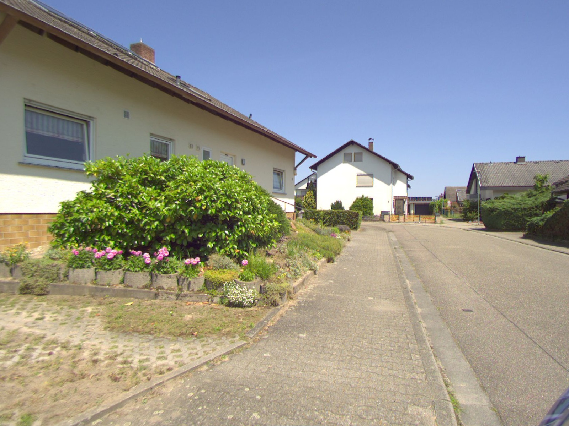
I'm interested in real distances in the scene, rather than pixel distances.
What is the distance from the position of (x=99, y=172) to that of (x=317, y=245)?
5.56 meters

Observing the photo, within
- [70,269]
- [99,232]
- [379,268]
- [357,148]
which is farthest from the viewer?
[357,148]

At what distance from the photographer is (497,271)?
27.2 ft

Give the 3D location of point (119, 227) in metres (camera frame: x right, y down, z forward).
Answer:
(-2.61, 0.22, 5.71)

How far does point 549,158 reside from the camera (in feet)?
133

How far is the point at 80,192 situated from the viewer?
7.51m

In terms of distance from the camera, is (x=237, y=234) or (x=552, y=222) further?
(x=552, y=222)

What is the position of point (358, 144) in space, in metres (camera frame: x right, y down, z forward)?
(8.94, -7.96, 42.29)

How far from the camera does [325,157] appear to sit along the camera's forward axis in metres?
43.2

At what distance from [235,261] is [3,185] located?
421 centimetres

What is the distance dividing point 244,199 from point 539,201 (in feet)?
76.0

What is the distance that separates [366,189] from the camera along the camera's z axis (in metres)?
41.9

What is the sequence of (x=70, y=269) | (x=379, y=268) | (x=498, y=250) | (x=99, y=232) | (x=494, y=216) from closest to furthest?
(x=70, y=269) < (x=99, y=232) < (x=379, y=268) < (x=498, y=250) < (x=494, y=216)

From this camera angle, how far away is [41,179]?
6834mm

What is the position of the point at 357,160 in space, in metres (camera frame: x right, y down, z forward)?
(8.89, -6.13, 42.27)

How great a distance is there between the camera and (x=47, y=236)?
259 inches

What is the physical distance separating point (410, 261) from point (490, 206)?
18321mm

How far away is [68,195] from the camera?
288 inches

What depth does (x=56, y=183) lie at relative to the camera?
7.11m

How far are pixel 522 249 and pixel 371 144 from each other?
3354cm

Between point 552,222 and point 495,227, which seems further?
point 495,227

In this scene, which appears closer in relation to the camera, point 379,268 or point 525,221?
point 379,268

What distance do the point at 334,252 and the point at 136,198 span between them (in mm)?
5859
